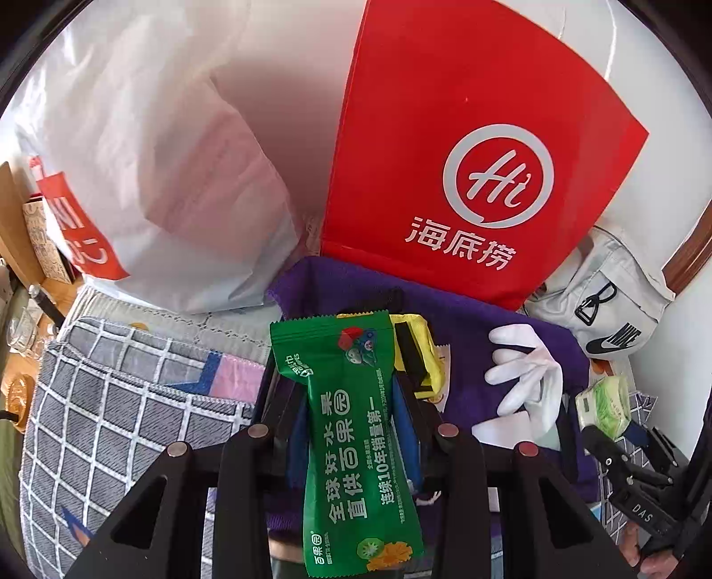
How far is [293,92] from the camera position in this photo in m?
0.194

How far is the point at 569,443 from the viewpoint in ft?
0.657

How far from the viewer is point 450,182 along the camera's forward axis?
162 millimetres

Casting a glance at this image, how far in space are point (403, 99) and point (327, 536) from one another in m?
0.209

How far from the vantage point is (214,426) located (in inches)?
6.80

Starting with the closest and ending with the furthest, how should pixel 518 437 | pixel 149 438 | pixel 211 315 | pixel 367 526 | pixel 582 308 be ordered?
pixel 367 526 < pixel 149 438 < pixel 518 437 < pixel 211 315 < pixel 582 308

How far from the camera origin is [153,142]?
3.00 inches

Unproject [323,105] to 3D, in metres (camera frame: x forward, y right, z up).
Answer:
(0.205, -0.027, 0.192)

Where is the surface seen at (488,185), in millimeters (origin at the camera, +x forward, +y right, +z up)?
(157, 94, 86)

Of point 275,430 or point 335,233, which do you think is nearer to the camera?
point 275,430

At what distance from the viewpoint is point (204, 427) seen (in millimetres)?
170

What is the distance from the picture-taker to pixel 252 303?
223mm

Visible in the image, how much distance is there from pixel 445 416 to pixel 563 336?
19.0 centimetres

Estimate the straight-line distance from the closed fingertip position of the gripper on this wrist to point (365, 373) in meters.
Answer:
0.026

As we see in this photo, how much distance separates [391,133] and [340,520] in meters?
0.195

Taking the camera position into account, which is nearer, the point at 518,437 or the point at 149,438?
the point at 149,438

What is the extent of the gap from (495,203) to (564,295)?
18.2 cm

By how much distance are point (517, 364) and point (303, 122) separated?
0.995ft

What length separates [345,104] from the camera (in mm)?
131

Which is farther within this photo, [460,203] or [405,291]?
[405,291]

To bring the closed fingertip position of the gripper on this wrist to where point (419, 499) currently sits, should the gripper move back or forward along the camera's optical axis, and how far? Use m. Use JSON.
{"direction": "forward", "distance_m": 0.037}

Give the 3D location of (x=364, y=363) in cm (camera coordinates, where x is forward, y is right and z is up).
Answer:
(10.9, 0.5, -2.2)

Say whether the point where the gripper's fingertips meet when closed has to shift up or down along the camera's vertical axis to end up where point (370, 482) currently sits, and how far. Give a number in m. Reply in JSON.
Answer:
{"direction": "down", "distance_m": 0.025}

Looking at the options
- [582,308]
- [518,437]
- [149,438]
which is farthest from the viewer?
[582,308]

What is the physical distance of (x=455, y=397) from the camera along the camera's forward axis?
0.222 metres

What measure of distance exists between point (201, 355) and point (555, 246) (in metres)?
0.318

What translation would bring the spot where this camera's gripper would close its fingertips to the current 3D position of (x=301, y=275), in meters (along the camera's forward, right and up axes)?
(0.088, -0.041, 0.062)
